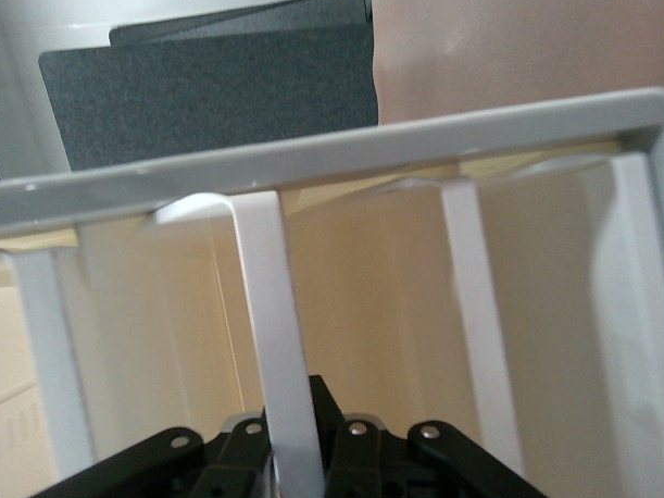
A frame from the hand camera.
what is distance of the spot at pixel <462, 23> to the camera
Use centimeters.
roughly 29.9 centimeters
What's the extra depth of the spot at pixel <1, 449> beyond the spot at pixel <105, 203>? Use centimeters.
roughly 7.0 centimeters
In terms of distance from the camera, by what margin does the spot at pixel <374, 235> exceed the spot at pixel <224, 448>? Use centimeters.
roughly 7.8 centimeters
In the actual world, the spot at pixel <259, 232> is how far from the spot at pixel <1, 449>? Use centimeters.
roughly 18.4 centimeters
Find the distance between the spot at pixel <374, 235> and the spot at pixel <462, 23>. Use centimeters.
roughly 20.5 centimeters
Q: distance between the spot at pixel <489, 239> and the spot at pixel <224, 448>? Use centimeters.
roughly 14.0 centimeters
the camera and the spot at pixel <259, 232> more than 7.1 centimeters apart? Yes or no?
yes
